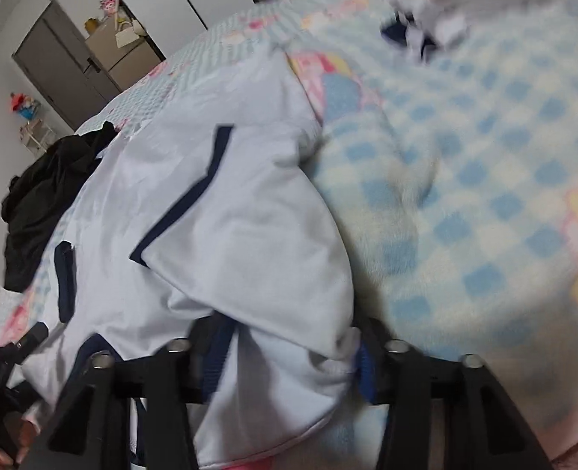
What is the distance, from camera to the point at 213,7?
4.168 feet

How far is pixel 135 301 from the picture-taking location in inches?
5.33

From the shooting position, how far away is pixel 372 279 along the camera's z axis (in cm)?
9.7

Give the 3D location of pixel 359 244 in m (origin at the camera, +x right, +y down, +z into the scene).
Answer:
(0.028, 0.004, 0.104)

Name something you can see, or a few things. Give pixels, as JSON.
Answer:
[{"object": "black garment", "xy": [43, 189]}, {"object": "grey door", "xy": [59, 64]}]

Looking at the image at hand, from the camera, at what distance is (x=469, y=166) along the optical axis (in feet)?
0.346

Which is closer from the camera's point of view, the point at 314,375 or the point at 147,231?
the point at 314,375

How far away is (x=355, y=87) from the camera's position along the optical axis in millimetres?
178

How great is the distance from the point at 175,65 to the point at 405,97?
996 mm

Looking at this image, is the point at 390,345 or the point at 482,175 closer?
the point at 390,345

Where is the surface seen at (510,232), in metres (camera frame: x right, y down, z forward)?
(0.090, 0.000, 0.079)

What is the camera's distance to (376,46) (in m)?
0.221

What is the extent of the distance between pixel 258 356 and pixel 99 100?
3118mm

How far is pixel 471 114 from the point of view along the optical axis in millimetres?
115

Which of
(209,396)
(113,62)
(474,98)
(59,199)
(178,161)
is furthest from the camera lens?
(113,62)

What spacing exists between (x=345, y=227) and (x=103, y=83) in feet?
9.894

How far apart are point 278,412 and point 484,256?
98mm

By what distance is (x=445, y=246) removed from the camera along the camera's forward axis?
0.303 feet
